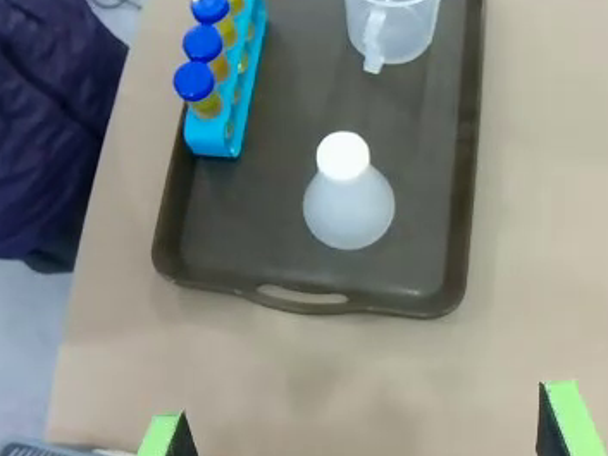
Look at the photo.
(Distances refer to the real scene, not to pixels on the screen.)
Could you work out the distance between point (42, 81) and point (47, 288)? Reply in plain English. It comes to 1072 millimetres.
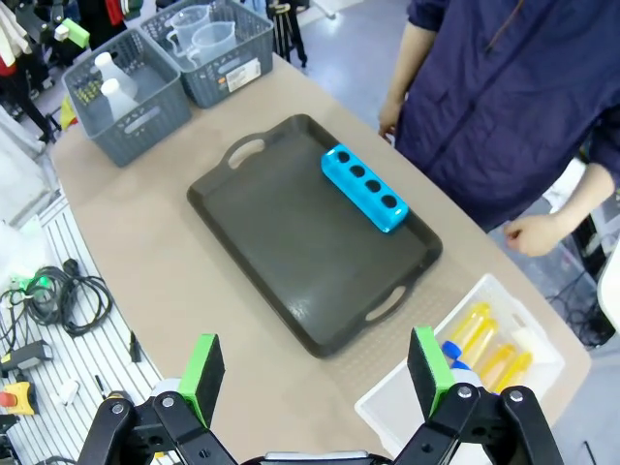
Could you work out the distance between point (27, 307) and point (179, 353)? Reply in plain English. It comes to 481 millimetres.
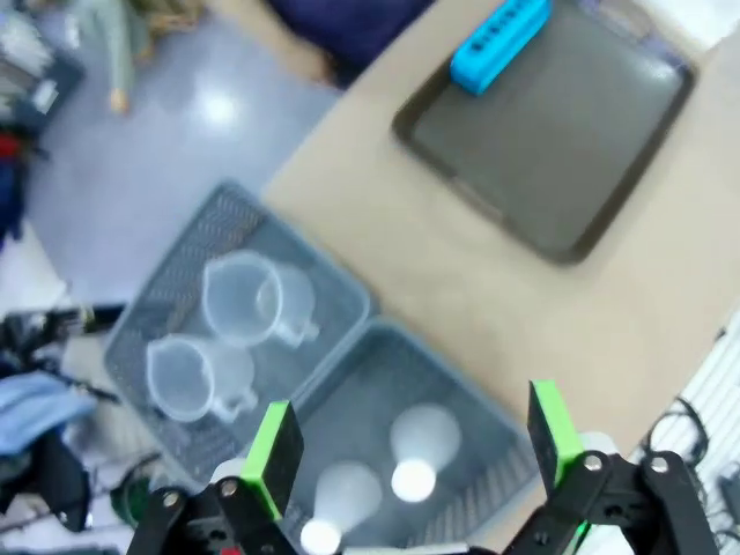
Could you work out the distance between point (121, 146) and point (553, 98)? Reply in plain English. It comes to 1999 millimetres.
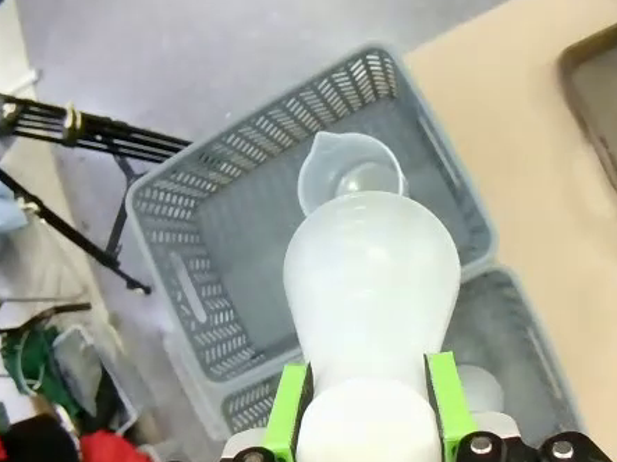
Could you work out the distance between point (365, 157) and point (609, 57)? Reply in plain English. It comes to 321 millimetres.
